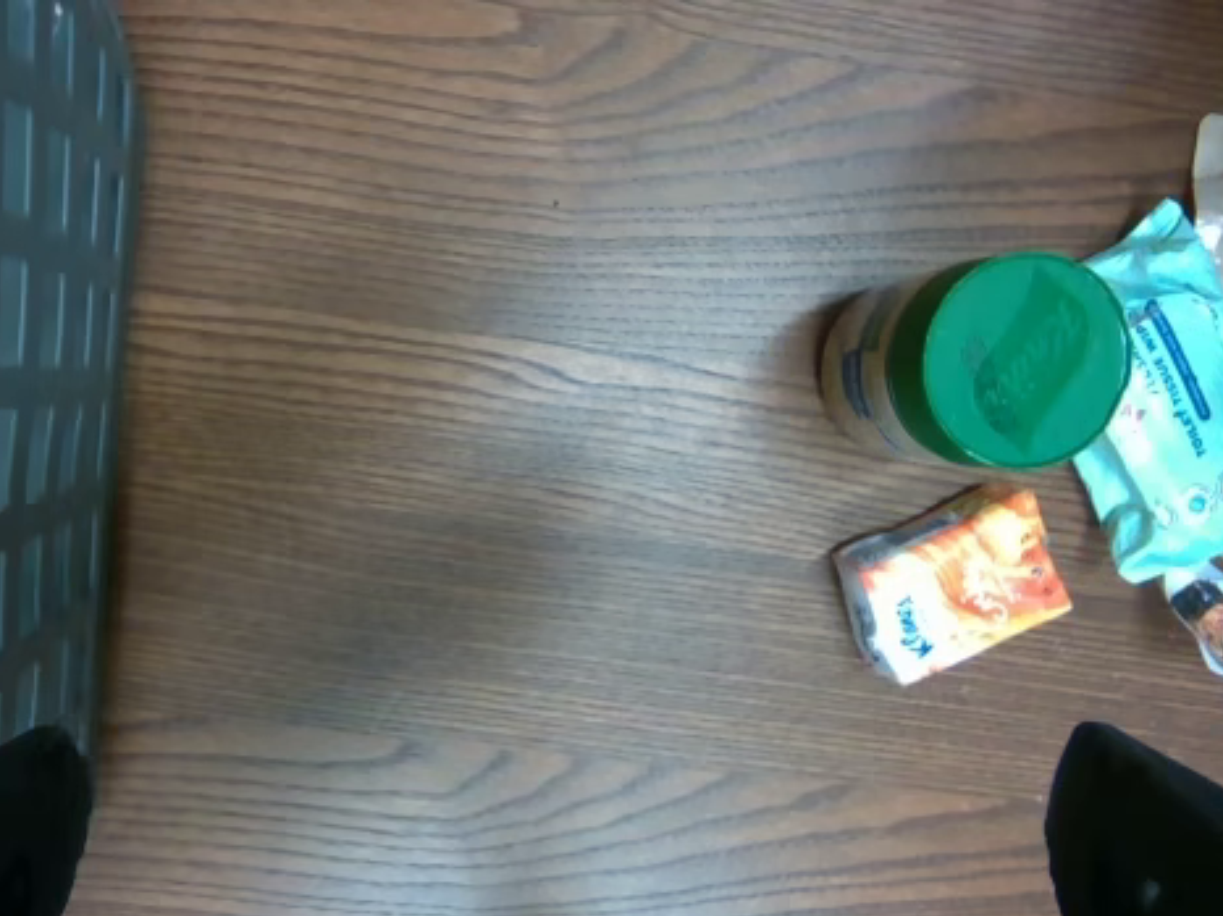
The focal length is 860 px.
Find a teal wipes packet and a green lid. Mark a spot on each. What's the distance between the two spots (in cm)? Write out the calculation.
Teal wipes packet: pixel (1182, 471), depth ≈ 31.5 cm
Green lid: pixel (1014, 345), depth ≈ 23.8 cm
Gap in the image plane ≈ 11.2 cm
Depth gap = 31.5 - 23.8 = 7.7 cm
Distance = sqrt(gap in the image plane^2 + depth gap^2) = sqrt(11.2^2 + 7.7^2) = 13.6 cm
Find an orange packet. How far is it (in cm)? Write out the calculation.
Location: (948, 578)
Edges: (854, 625), (1046, 541)
Apparent size = sqrt((1046 - 854)^2 + (625 - 541)^2) = 210 px
True size ≈ 7.7 cm
Depth = focal length * true size / apparent size = 860 * 7.7 / 210 = 31.5 cm
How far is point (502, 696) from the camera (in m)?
0.340
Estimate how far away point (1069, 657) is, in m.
0.351
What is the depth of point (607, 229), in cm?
32.7
